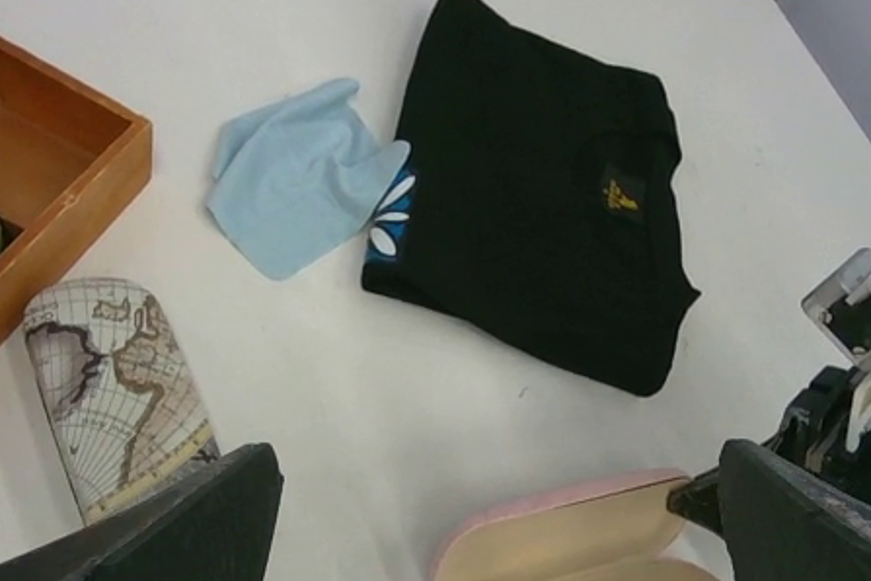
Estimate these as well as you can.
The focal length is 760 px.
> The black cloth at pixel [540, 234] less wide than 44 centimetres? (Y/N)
Y
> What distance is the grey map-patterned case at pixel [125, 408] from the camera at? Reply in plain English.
32.9 centimetres.
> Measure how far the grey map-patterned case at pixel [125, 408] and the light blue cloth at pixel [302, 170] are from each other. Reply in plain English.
It comes to 19.7 centimetres.
